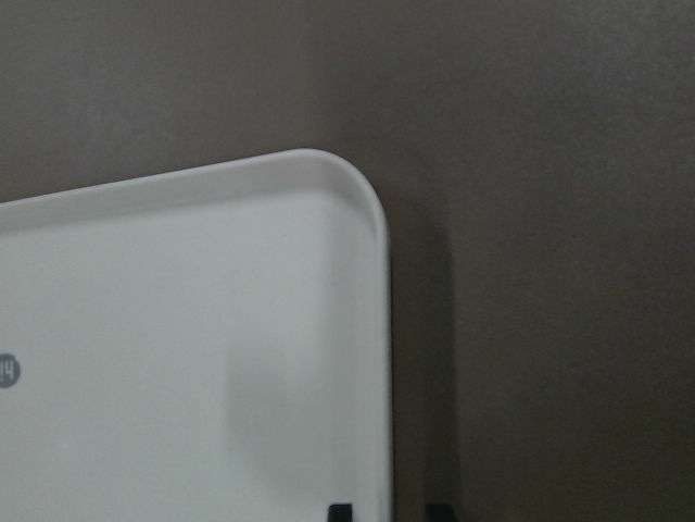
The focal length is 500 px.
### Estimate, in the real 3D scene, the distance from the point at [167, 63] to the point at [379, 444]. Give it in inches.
Approx. 7.4 in

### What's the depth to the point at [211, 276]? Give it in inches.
Approx. 7.8 in

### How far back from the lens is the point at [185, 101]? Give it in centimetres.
Approx. 22.2 cm

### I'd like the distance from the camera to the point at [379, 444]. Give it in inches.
Approx. 6.2 in

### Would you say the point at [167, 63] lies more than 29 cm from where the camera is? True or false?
False

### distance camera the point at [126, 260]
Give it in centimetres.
Approx. 21.8 cm

